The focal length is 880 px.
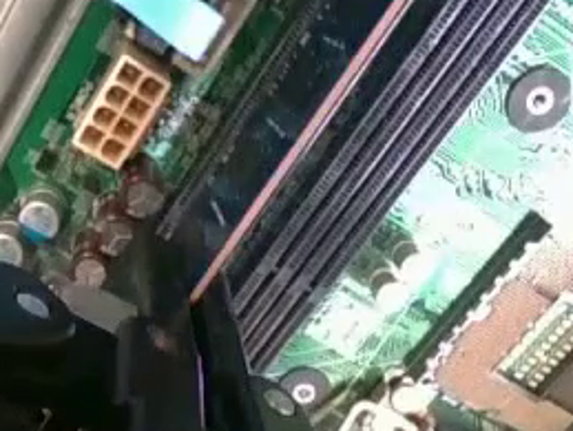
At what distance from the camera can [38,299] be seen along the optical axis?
10.8 centimetres

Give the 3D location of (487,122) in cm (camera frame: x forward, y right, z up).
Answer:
(17.6, 3.7, 1.7)

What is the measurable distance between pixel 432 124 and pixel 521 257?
0.036 m

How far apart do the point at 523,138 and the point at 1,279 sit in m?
0.109

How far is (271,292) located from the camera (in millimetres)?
176

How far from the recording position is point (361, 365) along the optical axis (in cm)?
19.2

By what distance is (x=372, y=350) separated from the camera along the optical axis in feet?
0.625

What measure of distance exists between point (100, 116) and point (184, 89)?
0.016 m

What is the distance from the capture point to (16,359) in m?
0.097

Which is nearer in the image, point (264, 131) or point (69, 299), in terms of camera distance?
point (69, 299)

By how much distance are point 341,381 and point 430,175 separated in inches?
1.90

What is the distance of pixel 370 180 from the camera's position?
0.171 m

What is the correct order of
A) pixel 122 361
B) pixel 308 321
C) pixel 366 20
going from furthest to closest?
1. pixel 308 321
2. pixel 366 20
3. pixel 122 361

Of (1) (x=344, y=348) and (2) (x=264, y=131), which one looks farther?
(1) (x=344, y=348)

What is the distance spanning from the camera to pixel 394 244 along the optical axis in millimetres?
182

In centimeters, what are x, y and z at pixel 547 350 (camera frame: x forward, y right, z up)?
(19.7, 5.5, -2.9)

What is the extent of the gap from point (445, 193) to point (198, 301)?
62 mm

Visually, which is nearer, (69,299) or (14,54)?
(69,299)

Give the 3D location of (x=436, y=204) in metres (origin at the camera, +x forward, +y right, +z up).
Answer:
(0.180, 0.029, 0.002)

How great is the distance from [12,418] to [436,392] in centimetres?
11.6

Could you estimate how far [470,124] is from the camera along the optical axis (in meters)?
0.175

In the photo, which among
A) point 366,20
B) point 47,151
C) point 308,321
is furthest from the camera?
point 308,321

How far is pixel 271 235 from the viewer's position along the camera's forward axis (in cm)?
17.1
